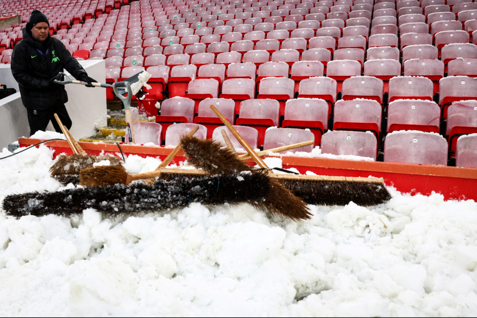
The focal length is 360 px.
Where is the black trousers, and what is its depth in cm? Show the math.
Position in the image: (47, 116)
Edges: (28, 121), (69, 116)
Span in pixels = √((69 - 28)² + (121 - 116)²) = 41 px
True span ≈ 41.4 cm
Distance from the camera = focal length × true span / span in pixels = 360 × 41.4 / 41 = 363.5 cm
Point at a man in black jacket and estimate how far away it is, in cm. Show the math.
Position in the image: (43, 73)
Edges: (35, 10), (57, 131)
Span in pixels = √((57 - 35)² + (131 - 10)²) = 123 px
True span ≈ 118.3 cm
Distance from the camera = focal length × true span / span in pixels = 360 × 118.3 / 123 = 346.2 cm
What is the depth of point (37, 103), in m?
3.454
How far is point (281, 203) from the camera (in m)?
1.618
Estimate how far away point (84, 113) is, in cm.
439.1
